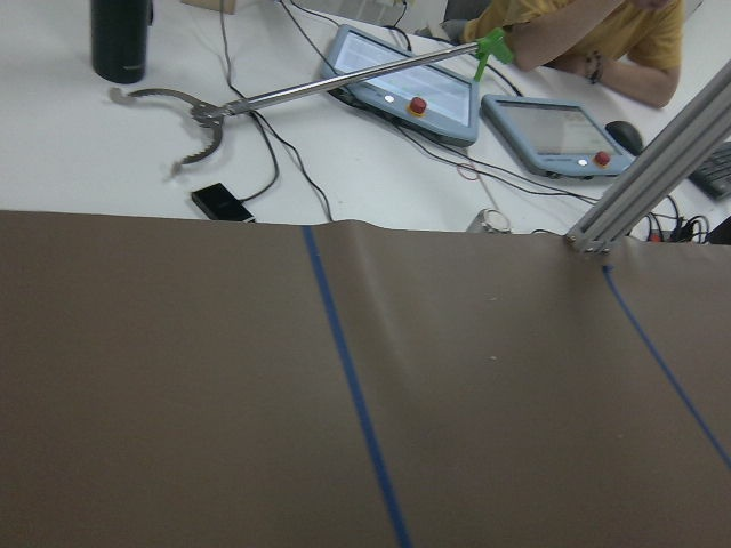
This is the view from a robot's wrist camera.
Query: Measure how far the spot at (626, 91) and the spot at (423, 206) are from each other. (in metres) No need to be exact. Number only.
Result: 0.96
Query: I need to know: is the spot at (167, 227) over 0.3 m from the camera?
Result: yes
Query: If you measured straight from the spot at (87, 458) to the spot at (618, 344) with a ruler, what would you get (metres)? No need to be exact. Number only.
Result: 0.55
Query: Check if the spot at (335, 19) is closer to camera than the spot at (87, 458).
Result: no
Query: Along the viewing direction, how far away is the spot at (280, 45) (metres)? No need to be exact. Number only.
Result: 0.95
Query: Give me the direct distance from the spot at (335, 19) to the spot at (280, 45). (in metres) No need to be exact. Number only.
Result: 0.20
